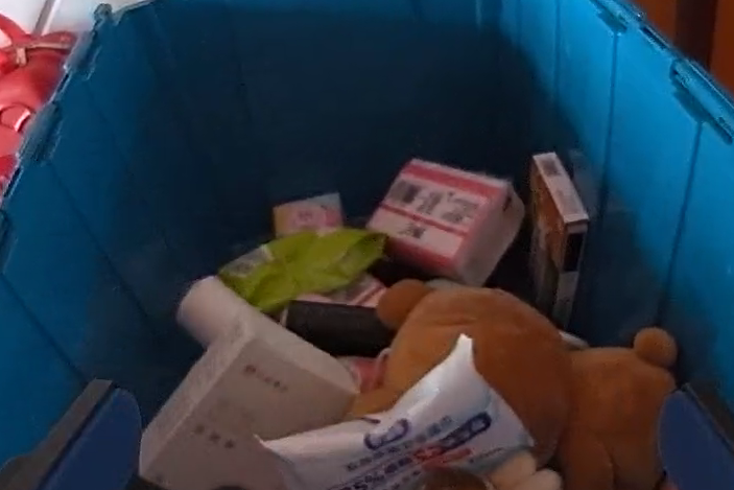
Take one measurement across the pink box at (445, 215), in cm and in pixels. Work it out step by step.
Actual size ≈ 12.6 cm
Opposite edges: (388, 189), (510, 246)
Apparent size = √((510 - 388)² + (246 - 189)²) = 135 px
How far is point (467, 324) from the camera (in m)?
0.340
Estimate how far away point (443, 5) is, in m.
0.594
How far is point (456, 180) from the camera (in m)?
0.571
